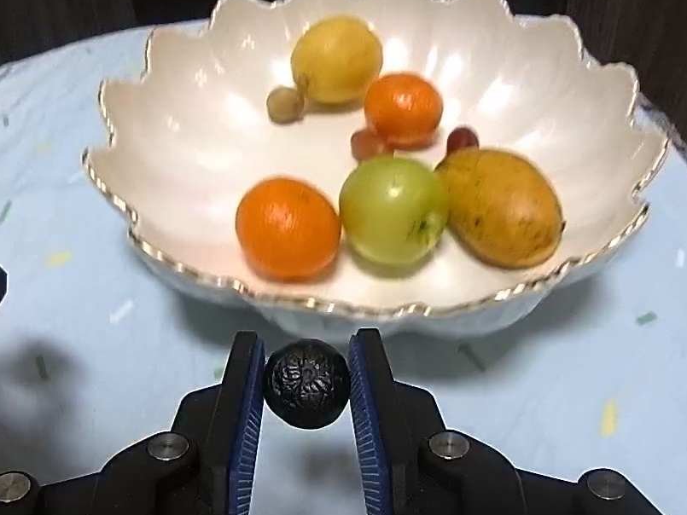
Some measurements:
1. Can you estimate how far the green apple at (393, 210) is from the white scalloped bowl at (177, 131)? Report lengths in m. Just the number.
0.140
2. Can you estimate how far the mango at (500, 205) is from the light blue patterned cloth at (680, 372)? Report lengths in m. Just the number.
0.116
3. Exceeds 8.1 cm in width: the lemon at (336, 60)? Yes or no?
No
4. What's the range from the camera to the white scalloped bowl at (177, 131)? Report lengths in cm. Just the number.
28.8
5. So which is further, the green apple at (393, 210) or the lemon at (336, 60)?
lemon
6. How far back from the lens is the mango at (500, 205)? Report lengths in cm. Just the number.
21.5
